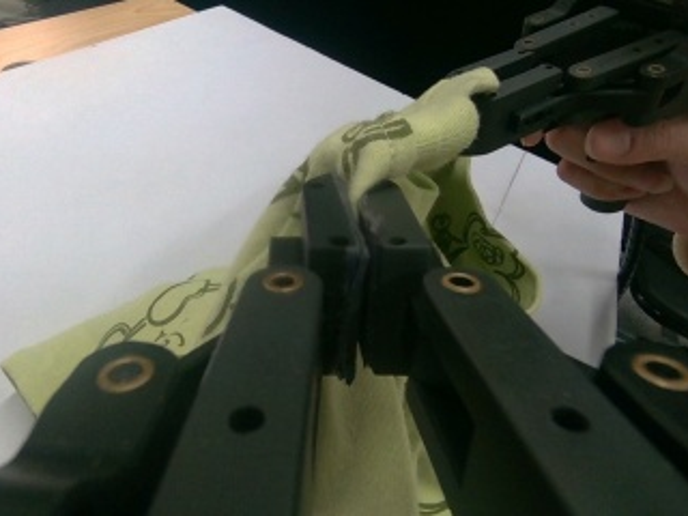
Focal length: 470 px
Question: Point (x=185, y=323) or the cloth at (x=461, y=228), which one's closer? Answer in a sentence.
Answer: The cloth at (x=461, y=228) and point (x=185, y=323) differ in depth, and the closer of them is the cloth at (x=461, y=228).

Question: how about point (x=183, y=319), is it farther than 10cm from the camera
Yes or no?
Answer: Yes

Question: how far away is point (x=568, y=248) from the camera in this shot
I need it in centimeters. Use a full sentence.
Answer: The distance from the camera to point (x=568, y=248) comes out to 39.6cm.

